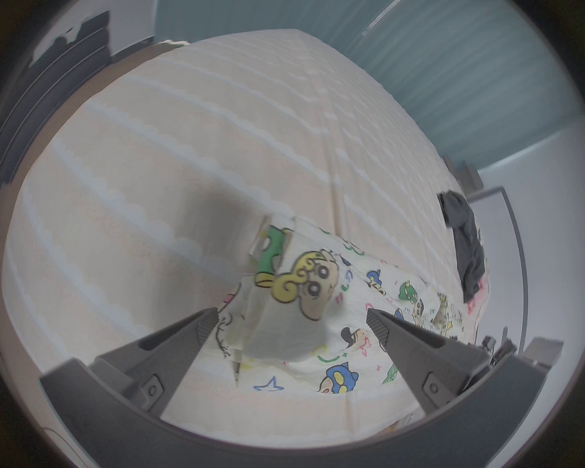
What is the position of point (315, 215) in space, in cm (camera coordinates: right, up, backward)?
(2.7, 2.0, -17.5)

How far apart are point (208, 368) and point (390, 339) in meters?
0.133

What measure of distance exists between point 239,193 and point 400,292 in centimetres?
26.5

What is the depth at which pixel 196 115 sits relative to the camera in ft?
0.464

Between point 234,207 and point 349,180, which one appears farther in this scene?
point 349,180

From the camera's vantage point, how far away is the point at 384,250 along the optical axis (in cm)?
21.8

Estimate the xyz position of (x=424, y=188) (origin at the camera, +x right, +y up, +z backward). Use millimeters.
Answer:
(416, 144, -393)

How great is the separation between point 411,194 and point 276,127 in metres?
0.342

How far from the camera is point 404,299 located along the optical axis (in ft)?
0.671

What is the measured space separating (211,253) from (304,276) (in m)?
0.078

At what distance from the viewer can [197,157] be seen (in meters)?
0.133

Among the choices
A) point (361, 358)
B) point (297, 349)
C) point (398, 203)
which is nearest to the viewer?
point (297, 349)

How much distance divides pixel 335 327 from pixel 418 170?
56.8cm

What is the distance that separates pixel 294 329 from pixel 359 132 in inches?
14.12

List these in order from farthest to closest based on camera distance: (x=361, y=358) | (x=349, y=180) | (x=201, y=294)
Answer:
(x=349, y=180)
(x=361, y=358)
(x=201, y=294)

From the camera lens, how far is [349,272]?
12.0cm

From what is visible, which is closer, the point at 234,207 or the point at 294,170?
the point at 234,207

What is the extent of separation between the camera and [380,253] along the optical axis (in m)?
0.210

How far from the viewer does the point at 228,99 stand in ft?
0.543

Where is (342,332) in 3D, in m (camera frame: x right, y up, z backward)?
(0.039, -0.076, -0.107)

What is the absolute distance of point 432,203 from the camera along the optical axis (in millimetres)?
399

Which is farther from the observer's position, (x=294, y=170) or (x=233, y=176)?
(x=294, y=170)

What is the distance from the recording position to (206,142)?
140 millimetres
